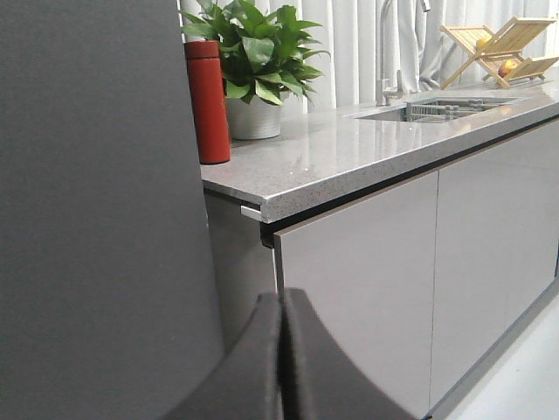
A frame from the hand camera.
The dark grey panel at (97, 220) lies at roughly 0.497 metres from the camera.
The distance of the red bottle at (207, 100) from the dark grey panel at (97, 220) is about 0.398 metres.
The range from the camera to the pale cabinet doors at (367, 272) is 0.865 metres.
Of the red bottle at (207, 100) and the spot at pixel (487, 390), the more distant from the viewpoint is the spot at pixel (487, 390).
